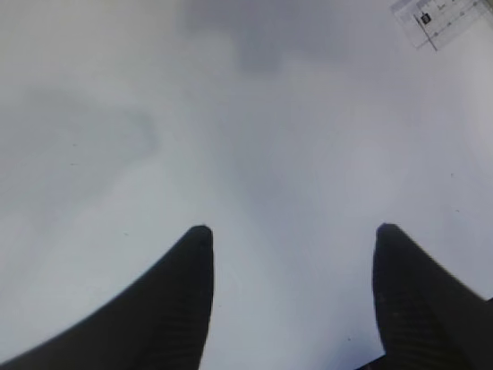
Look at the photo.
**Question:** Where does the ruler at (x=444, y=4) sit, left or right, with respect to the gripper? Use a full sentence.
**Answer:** To reach the ruler at (x=444, y=4), the hand has to go right.

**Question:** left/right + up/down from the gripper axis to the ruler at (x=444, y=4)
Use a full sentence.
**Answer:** To line the gripper up with the ruler at (x=444, y=4) in its own frame, it should move 3.6 in to the right and 2.1 in up.

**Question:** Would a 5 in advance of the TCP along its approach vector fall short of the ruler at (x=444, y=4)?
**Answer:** Yep.

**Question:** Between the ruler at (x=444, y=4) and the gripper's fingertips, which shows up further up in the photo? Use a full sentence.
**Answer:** In the photo, the ruler at (x=444, y=4) appears further up.

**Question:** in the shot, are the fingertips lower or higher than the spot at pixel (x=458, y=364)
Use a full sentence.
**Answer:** In the shot, the fingertips appear higher than the spot at pixel (x=458, y=364).

